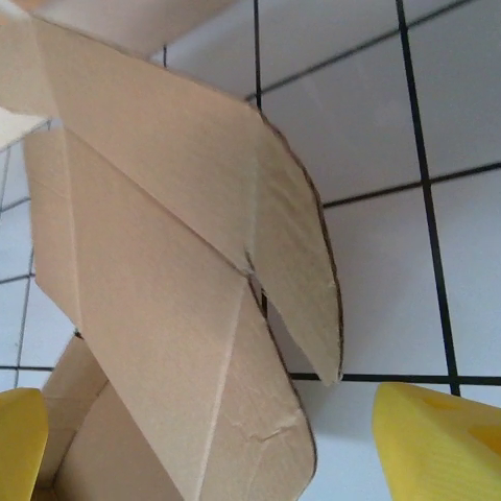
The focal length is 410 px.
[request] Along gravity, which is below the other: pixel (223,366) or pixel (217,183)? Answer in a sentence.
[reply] It's pixel (223,366).
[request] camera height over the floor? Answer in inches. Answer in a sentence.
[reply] The camera is at 9 inches.
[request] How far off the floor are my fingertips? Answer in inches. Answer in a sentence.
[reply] The tips are 6 inches up.
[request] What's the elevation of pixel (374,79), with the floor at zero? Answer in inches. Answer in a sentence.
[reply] Its height is 0 inches.
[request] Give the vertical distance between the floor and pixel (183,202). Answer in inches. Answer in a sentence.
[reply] It's 5 inches up.
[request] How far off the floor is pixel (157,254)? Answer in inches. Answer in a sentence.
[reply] Its height is 5 inches.
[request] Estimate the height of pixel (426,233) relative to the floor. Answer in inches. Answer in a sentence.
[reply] It's 0 inches up.
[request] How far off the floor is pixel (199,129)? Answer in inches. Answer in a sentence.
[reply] It's 6 inches up.
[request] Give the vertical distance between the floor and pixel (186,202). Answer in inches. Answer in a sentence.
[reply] It's 5 inches up.
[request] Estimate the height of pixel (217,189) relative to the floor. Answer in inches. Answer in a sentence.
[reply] It's 6 inches up.
